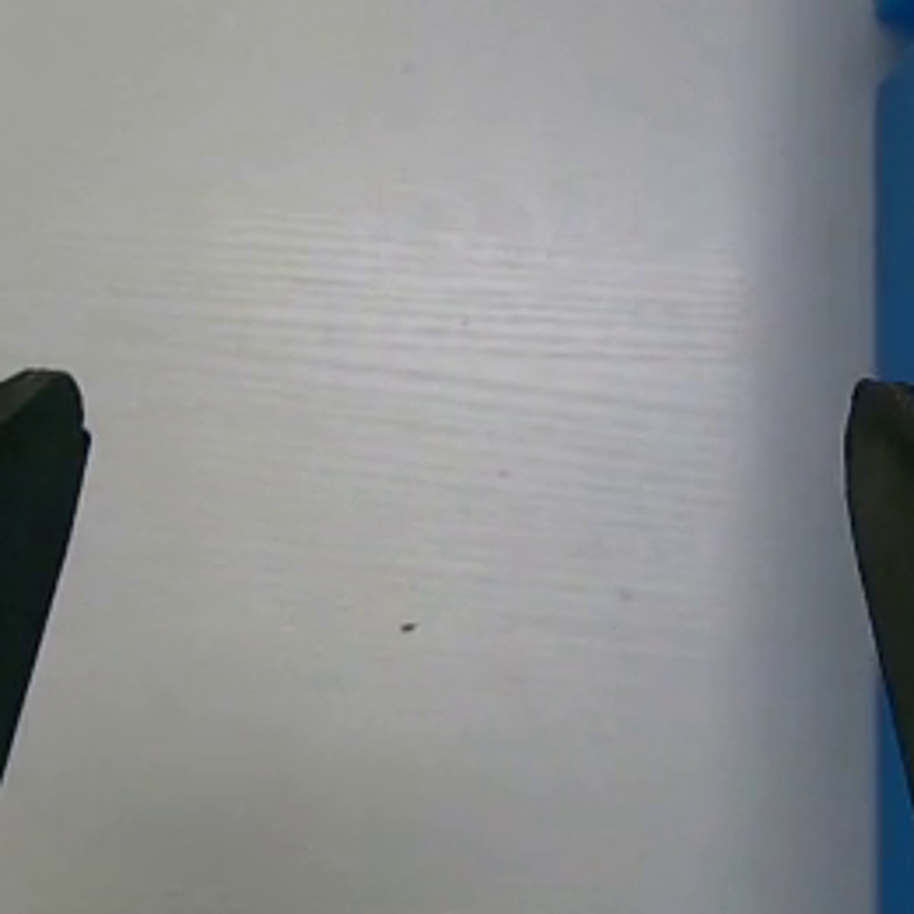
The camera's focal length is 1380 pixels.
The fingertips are 254 mm off the work surface.
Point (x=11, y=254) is 0 mm above the work surface.
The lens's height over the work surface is 401 mm.
